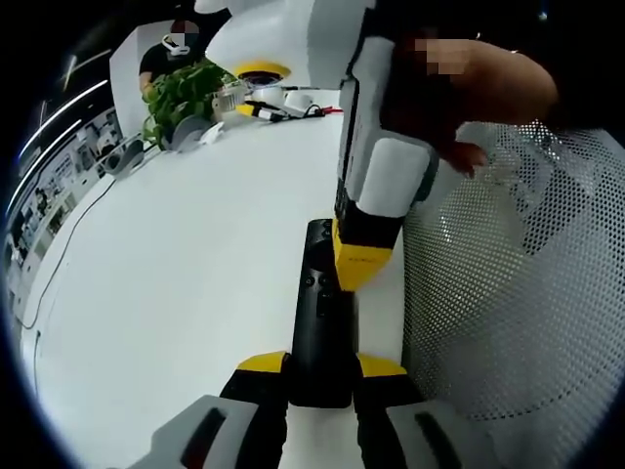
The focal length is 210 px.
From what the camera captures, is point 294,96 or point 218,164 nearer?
point 218,164

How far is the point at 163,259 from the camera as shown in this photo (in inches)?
6.92

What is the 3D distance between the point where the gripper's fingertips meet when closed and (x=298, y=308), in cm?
2.2

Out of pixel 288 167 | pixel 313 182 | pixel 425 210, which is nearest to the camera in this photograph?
pixel 425 210

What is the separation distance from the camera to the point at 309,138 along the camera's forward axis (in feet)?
1.207

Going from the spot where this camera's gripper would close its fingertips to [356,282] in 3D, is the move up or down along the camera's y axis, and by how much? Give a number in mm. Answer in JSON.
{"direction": "up", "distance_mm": 33}

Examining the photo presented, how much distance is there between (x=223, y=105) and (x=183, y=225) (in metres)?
0.456

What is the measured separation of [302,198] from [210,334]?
17.1 cm

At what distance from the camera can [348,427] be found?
0.303 feet

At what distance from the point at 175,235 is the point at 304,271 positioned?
17.2 cm

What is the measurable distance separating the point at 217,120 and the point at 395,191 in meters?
0.634

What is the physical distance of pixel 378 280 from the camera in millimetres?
162

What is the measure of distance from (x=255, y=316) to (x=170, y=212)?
0.211 metres

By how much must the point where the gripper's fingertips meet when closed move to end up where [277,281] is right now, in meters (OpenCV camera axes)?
(-0.034, -0.026, 0.038)

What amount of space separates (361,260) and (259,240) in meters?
0.125

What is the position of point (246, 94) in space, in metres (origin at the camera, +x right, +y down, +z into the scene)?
(-0.230, -0.470, 0.456)

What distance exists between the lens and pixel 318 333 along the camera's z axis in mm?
119

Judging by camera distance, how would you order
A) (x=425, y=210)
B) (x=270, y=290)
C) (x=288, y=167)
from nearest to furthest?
1. (x=270, y=290)
2. (x=425, y=210)
3. (x=288, y=167)

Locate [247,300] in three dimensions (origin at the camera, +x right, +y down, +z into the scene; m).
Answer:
(-0.059, 0.039, 0.151)

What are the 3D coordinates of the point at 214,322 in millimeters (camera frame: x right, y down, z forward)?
(-84, 56, 137)

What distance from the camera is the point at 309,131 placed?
1.308ft

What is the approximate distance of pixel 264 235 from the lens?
0.195 metres

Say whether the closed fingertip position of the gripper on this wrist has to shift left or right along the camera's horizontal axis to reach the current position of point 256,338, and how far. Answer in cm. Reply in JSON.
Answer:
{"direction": "left", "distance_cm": 4.5}

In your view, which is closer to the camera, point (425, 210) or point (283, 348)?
point (283, 348)

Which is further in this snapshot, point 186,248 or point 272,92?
point 272,92

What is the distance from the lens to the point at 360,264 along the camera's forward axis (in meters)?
0.097

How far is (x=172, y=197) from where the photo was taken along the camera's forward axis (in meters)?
0.253
